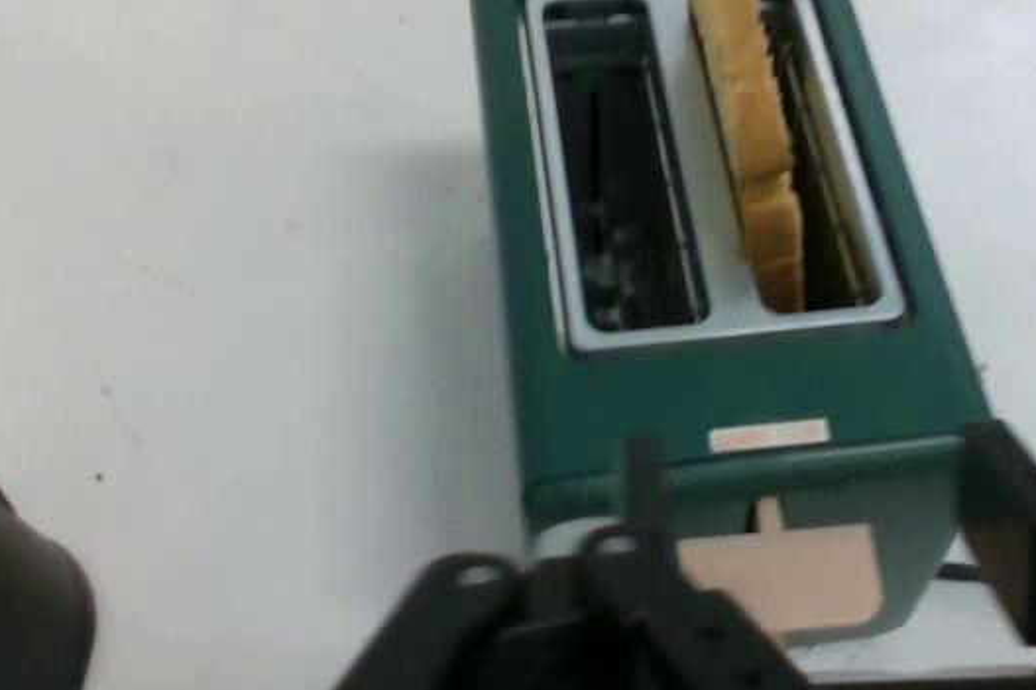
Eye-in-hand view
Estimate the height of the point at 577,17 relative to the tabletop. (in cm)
14.9
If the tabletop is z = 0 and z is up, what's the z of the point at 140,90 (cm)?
0.0
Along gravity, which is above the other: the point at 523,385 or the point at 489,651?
point at 489,651
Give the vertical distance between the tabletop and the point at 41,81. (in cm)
0.0
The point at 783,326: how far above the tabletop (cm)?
16.1
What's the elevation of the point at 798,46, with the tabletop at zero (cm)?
15.1
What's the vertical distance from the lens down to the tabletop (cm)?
43.1
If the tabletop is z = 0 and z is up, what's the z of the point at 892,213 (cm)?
15.9
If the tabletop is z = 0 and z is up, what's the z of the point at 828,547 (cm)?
14.5
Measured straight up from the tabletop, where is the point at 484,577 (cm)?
29.9
